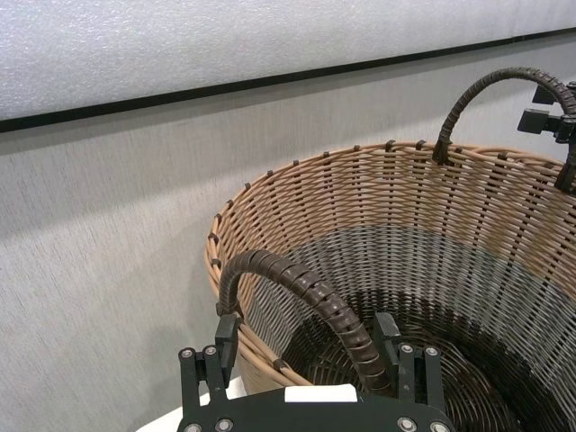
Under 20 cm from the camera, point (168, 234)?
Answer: nope
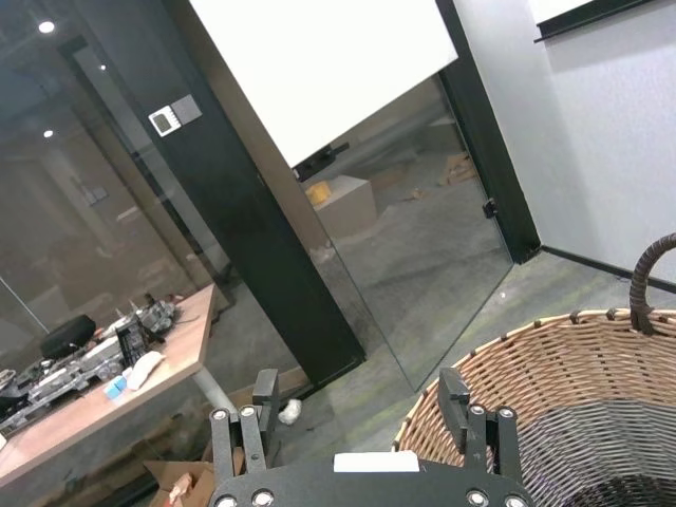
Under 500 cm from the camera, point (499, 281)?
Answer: yep
